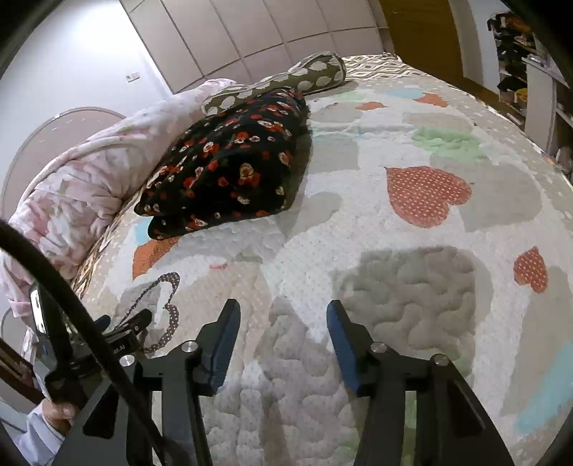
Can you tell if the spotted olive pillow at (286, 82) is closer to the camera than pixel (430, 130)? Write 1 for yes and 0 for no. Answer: 0
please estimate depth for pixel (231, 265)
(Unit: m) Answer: 0.211 meters
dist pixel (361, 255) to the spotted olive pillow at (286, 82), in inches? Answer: 21.1 inches
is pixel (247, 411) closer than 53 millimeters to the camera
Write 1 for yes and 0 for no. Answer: 0
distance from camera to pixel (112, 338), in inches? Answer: 6.0 inches
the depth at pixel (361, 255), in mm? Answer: 164 millimeters
